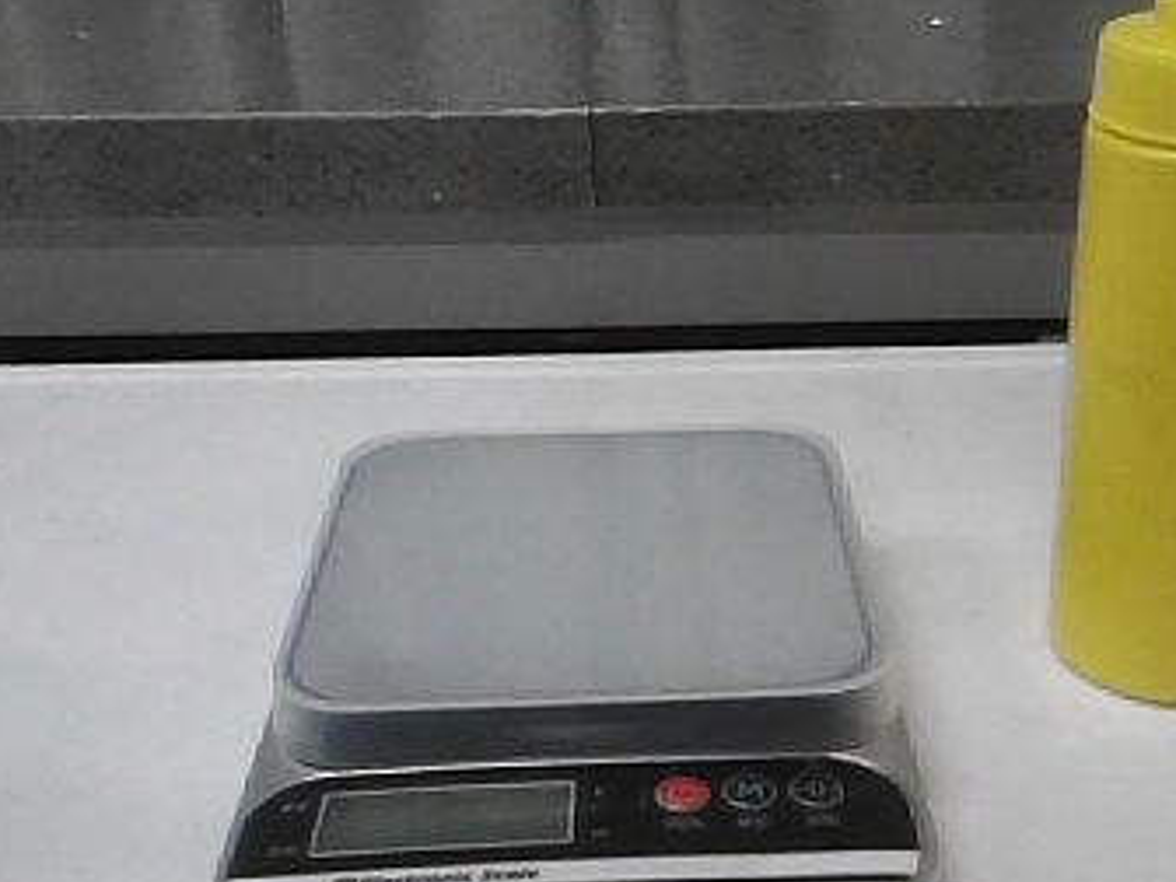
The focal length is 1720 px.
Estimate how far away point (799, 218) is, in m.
0.66
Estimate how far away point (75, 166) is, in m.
0.63
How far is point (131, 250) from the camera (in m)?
0.66
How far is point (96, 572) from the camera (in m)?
0.51
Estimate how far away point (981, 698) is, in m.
0.44
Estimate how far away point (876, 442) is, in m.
0.58
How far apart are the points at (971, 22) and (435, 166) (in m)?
0.71
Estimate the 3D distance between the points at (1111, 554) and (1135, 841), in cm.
7.6
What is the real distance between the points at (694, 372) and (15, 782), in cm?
30.4
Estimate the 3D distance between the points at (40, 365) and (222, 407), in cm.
9.2
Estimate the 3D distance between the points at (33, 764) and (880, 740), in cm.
20.4
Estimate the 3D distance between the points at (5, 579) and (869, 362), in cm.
31.2
